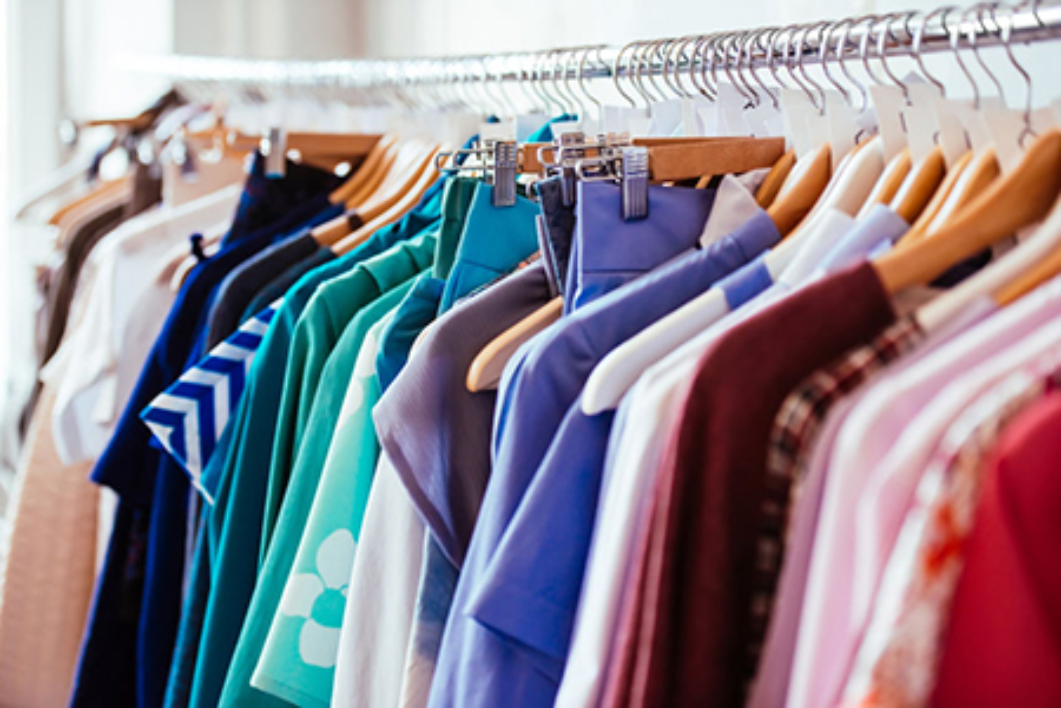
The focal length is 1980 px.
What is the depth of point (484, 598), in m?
1.370
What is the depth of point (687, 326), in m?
1.375
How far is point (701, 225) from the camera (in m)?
1.554
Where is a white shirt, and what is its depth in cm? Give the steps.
Pixel: (121, 319)
Edges: (60, 454), (227, 187)
Apparent span = sqrt((227 - 60)**2 + (454 - 187)**2) = 315 px
Actual span ~ 34.0 cm
Depth = focal length * actual span / apparent span = 1980 * 34.0 / 315 = 213.7 cm
